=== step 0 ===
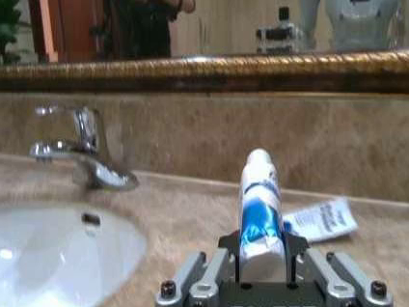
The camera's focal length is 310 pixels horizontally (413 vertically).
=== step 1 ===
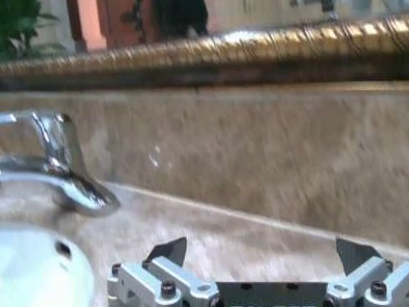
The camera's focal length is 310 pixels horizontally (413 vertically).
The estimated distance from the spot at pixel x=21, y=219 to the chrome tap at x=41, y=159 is 12.3 centimeters.
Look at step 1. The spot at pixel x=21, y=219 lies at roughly 56.3 centimeters from the camera.
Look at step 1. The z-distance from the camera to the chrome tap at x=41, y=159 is 49.0 centimeters.
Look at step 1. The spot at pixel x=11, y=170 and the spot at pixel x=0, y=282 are 22.0 centimeters apart.
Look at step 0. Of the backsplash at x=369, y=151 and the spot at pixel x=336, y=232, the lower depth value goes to the spot at pixel x=336, y=232.
